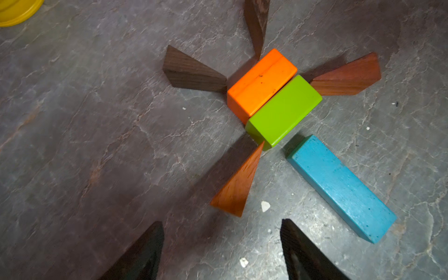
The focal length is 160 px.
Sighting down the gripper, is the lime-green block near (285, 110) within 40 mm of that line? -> no
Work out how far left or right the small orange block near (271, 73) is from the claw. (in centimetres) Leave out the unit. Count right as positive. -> +4.3
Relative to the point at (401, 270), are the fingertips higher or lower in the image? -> higher
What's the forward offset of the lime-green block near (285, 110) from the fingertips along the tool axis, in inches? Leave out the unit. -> 2.7
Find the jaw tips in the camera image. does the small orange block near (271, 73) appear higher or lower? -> higher
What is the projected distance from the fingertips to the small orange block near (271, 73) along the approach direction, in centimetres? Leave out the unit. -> 8.7
